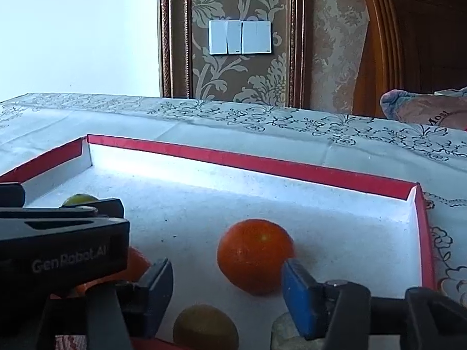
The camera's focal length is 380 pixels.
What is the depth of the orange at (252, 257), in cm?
21.6
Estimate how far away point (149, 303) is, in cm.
9.6
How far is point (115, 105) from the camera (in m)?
0.638
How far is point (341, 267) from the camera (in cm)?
22.9
